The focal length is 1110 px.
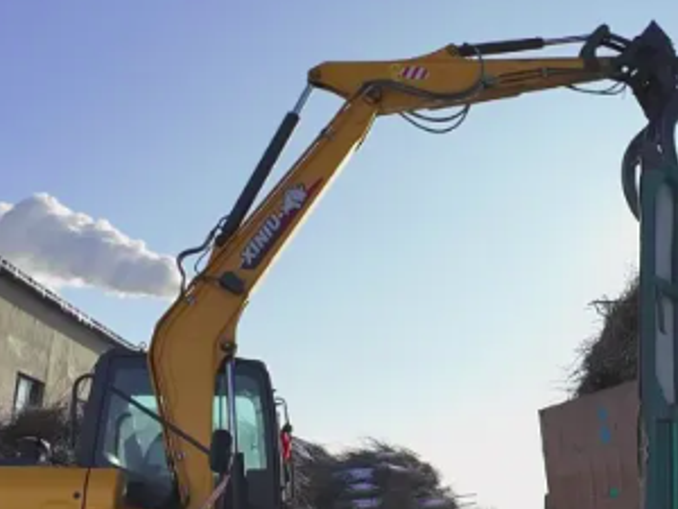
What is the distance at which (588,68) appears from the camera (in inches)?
310

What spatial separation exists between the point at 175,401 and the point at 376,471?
1502 cm

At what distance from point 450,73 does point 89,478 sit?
3675 mm

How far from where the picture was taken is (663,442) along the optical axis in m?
5.19

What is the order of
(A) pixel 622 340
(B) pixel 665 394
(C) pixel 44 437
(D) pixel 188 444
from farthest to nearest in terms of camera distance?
1. (C) pixel 44 437
2. (A) pixel 622 340
3. (D) pixel 188 444
4. (B) pixel 665 394

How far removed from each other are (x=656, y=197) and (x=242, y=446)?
332 cm

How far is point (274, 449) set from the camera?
7641 millimetres

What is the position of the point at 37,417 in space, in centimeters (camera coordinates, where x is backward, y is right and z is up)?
(-1267, -321, -176)

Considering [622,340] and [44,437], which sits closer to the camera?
[622,340]

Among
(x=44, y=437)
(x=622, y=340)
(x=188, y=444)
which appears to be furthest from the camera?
(x=44, y=437)

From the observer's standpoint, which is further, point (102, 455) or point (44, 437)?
point (44, 437)

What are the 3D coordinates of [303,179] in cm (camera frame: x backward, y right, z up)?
(-759, -22, 50)

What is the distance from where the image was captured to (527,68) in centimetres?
793

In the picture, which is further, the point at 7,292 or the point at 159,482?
the point at 7,292

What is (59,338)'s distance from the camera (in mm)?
23428

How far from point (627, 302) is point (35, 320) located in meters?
14.9

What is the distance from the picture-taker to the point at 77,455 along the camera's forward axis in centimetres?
747

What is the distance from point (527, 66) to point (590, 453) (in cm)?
499

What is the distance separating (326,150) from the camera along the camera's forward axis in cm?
771

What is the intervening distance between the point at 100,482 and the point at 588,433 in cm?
612

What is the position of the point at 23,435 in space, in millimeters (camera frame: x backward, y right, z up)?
(-12483, -3301, -1925)

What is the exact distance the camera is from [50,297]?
73.3 ft

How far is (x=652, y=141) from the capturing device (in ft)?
22.9
